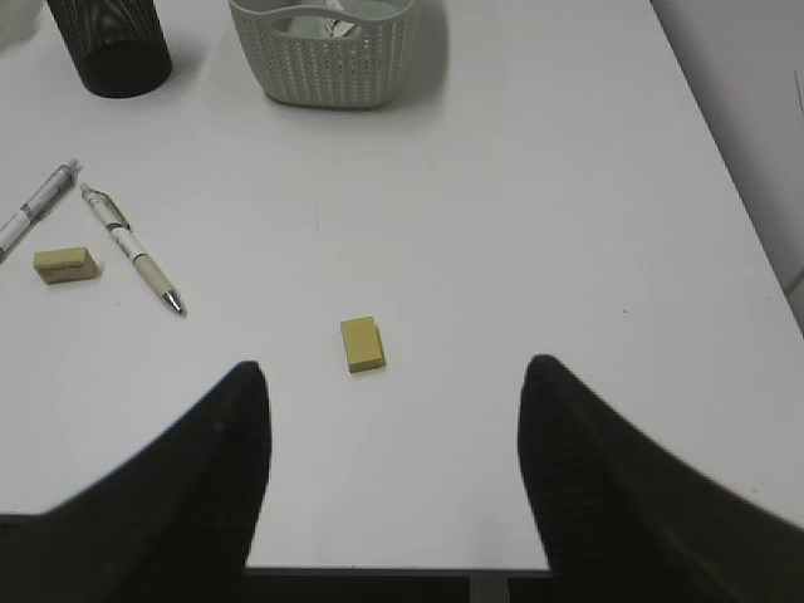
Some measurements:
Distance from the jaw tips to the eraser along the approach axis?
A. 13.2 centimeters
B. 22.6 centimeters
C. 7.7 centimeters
B
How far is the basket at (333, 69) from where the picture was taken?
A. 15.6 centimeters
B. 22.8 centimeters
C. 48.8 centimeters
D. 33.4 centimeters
C
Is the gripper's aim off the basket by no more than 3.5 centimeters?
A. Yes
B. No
B
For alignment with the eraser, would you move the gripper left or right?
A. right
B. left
B
